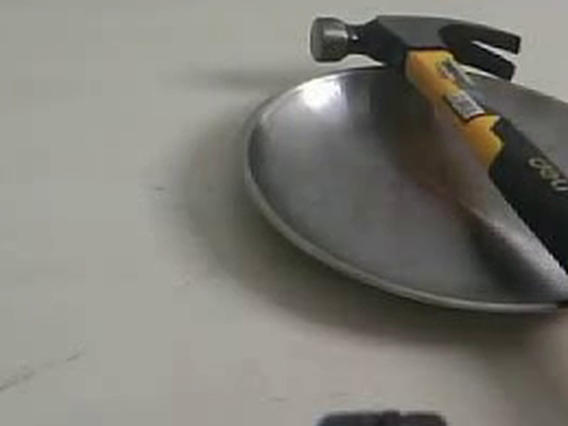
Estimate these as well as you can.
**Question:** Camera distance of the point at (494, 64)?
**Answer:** 56.2 cm.

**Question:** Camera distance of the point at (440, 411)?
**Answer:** 38.1 cm.

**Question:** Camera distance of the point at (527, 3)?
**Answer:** 70.7 cm.

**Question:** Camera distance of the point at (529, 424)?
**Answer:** 37.9 cm.

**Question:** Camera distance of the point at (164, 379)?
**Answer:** 38.5 cm.

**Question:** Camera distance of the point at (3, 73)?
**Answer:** 56.0 cm.

